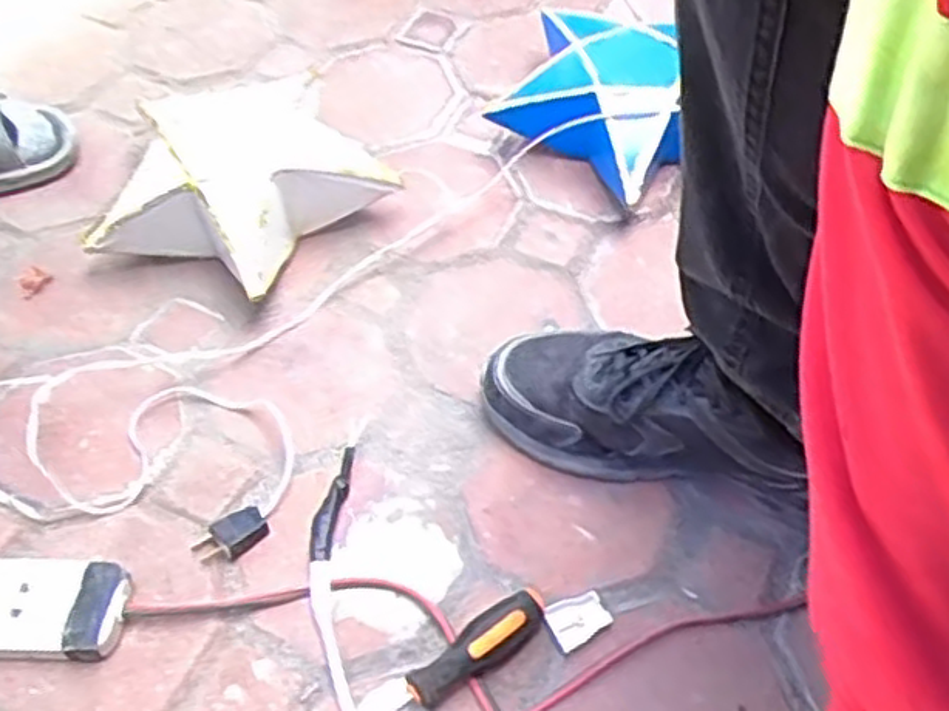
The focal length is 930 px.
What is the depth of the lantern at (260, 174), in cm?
79.2
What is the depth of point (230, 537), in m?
0.611
